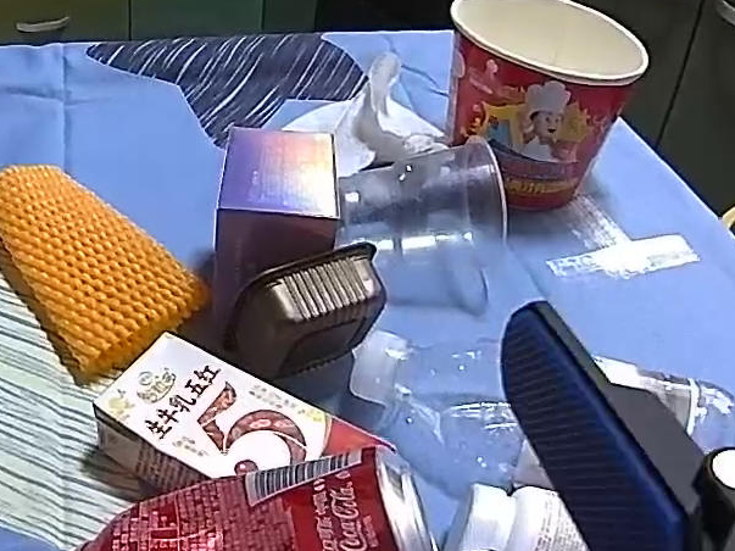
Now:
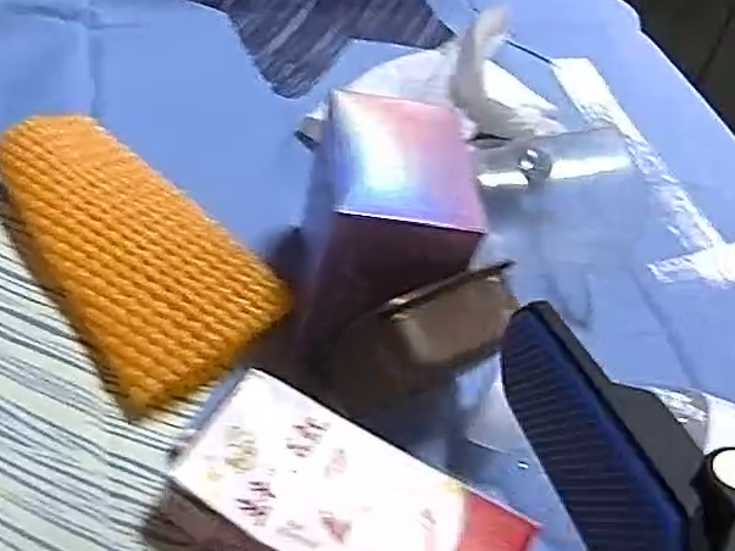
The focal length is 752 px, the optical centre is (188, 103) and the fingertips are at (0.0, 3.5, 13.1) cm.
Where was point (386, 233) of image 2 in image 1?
[262, 224]
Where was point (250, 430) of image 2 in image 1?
[158, 374]
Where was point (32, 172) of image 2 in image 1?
[9, 207]
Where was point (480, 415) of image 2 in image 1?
[371, 379]
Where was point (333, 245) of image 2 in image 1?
[226, 238]
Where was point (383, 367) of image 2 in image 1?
[265, 328]
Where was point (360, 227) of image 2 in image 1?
[241, 220]
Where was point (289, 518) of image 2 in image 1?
[184, 435]
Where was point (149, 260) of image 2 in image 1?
[96, 265]
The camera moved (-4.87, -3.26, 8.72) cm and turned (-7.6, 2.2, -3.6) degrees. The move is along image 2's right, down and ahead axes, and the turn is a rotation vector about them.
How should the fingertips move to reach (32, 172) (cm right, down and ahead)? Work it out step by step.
Match in image 1: (9, 207)
Lens distortion: small
With the camera's turn undone = (9, 207) rotated by (7.6, -2.2, 3.6) degrees = (-23, 95)
Disparity in y = 95 - 172 = -77 px
Pixels from centre = 95 - 103 = -8 px
Depth = (focal length * move down - pixels from centre * move ahead) / disparity = (752 * (-3.26) - (-8) * 8.72) / (-77) = (-2451.52 - (-69.76)) / (-77) = -2381.76 / (-77) = 30.9 cm
Right of the camera ~ -6.6 cm
Down from the camera ~ 2.9 cm
From the fingertips = (right, down, depth) - fingertips = (-6.6, 2.9, 30.9) - (0.0, 3.5, 13.1) = (-6.6, -0.6, 17.8) cm
Would the fingertips close on that exact spot? no
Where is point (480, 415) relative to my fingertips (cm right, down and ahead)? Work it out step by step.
Match in image 1: (371, 379)
Lens distortion: too large to triangulate
Estimated depth ~ 26.4 cm
Right of the camera ~ 11.6 cm
Down from the camera ~ 12.4 cm
From the fingertips = (right, down, depth) - fingertips = (11.6, 12.4, 26.4) - (0.0, 3.5, 13.1) = (11.6, 8.9, 13.3) cm
Would the fingertips close on that exact spot? no
